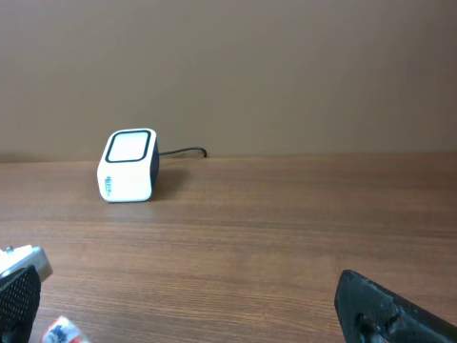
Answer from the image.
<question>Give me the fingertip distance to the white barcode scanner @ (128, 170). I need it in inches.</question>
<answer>16.3</answer>
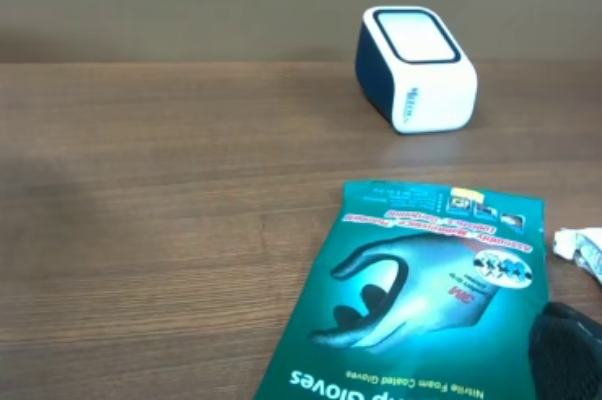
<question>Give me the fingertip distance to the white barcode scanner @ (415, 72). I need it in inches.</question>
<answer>16.8</answer>
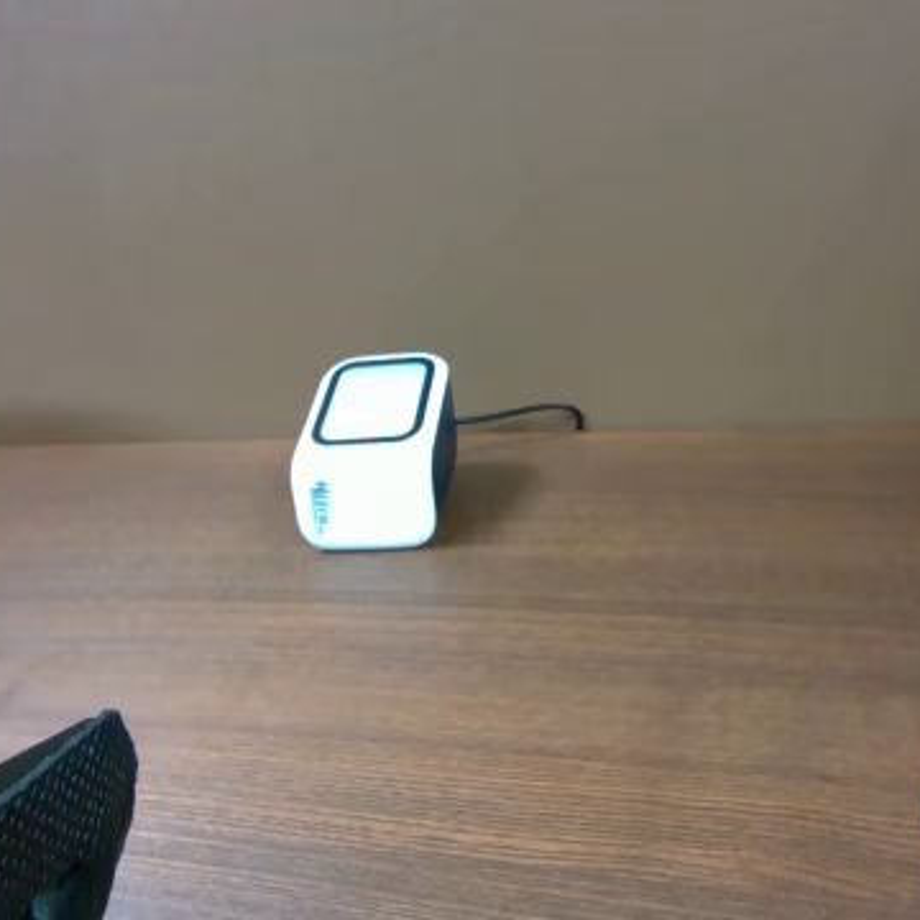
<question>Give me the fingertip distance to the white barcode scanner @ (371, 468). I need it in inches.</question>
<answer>16.3</answer>
